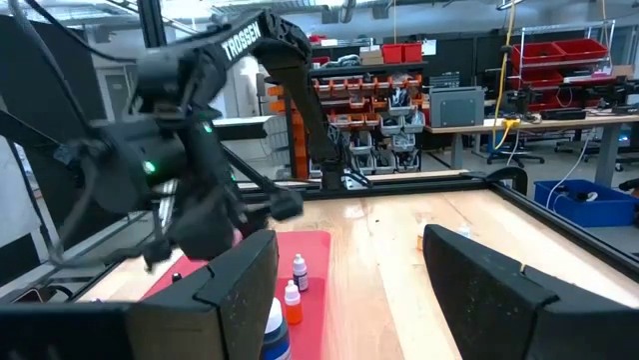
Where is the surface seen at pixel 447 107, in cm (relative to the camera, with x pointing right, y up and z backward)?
(84.3, 48.8, -214.1)

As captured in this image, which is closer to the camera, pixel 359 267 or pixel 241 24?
pixel 241 24

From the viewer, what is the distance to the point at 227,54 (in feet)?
1.160

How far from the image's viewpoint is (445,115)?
2158mm

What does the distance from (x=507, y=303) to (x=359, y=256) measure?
440mm

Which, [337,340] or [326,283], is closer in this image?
[337,340]

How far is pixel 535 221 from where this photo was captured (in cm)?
57.5

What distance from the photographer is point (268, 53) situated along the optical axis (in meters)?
0.508

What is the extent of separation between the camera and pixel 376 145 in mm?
2891

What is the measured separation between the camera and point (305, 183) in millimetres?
841

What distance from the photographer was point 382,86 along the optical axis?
2714mm

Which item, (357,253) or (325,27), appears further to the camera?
(325,27)

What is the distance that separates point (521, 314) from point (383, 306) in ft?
1.110

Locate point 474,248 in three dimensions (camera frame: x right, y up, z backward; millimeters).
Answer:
(40, -17, -84)

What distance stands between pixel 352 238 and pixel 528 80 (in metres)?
3.167

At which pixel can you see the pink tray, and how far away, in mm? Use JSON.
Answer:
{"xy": [319, 262], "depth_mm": 472}

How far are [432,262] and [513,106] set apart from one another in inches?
111.89

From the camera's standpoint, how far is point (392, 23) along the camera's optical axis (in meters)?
3.955
